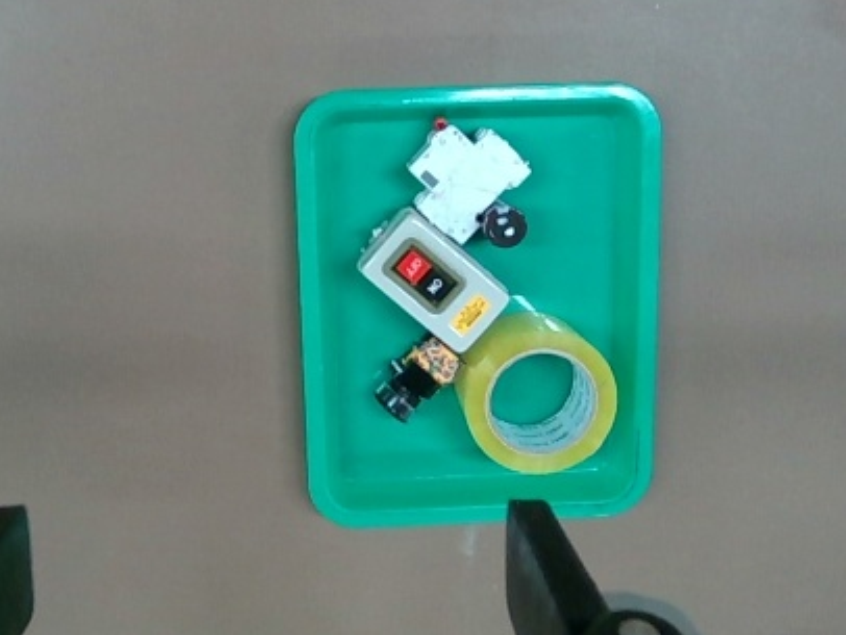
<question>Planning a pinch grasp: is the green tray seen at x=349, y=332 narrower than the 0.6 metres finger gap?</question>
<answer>yep</answer>
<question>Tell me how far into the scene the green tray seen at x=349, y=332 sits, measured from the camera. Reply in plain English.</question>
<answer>The green tray seen at x=349, y=332 is at a depth of 24.6 inches.</answer>
